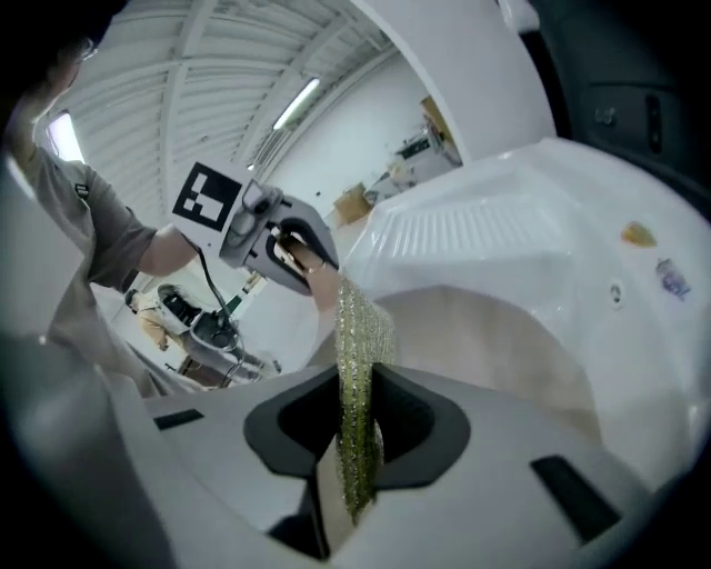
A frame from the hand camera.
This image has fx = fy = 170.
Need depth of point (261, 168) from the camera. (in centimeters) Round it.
Roughly 359 cm
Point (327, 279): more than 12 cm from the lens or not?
Yes
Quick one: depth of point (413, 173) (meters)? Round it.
Roughly 0.61 m
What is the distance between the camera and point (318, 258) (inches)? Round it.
Roughly 8 in
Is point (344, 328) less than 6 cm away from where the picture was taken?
No
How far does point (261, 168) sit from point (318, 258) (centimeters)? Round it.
Roughly 516 cm
